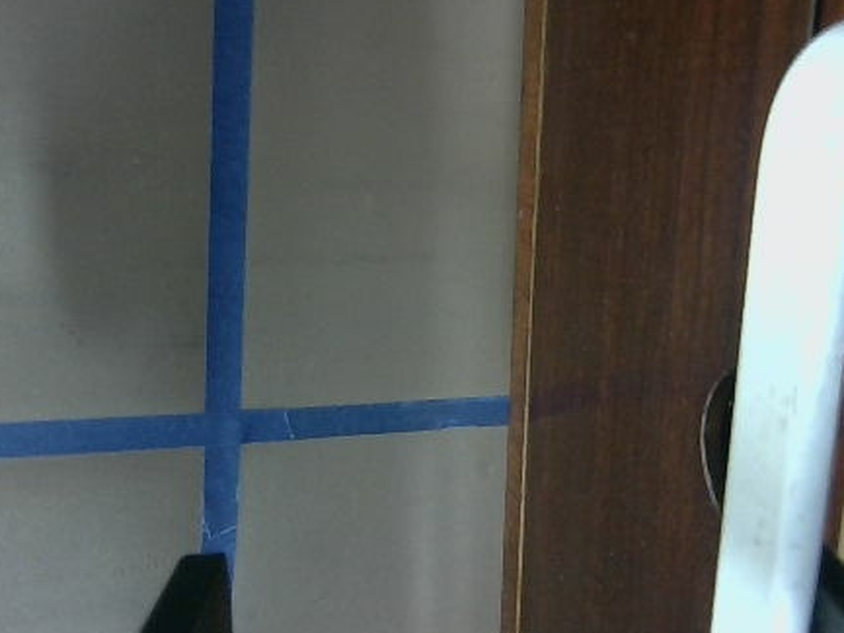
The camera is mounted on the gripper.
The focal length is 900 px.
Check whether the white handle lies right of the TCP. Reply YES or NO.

YES

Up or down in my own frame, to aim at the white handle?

up

